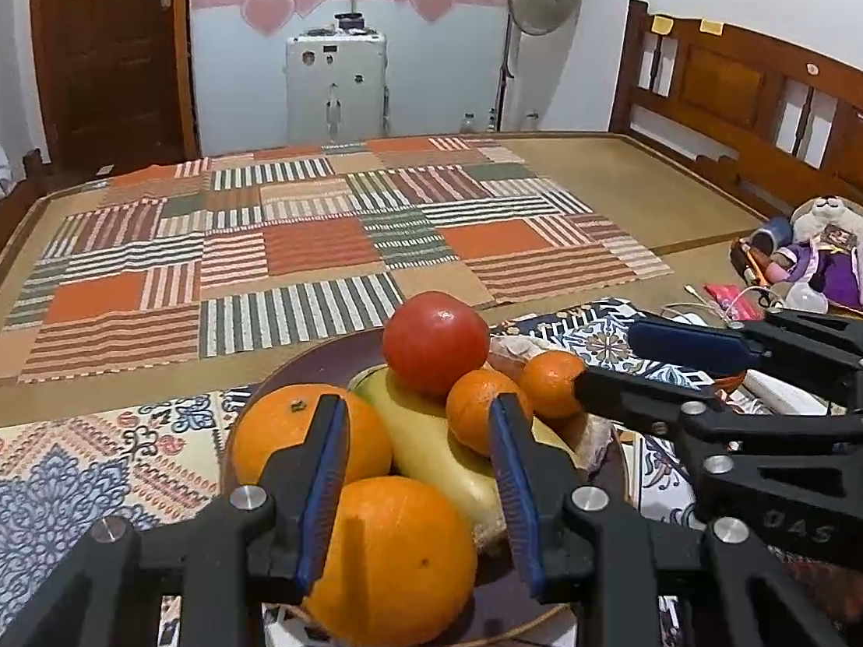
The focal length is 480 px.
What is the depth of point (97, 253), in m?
0.75
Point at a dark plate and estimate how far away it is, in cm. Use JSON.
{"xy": [500, 608], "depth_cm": 15.7}
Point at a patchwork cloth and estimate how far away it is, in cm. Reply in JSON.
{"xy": [215, 257], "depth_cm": 75.8}
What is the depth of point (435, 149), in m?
1.27
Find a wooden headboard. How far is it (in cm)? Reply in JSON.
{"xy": [752, 102], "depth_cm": 106.9}
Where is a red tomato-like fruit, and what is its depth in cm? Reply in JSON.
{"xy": [435, 337], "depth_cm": 20.8}
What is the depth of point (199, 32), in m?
1.61
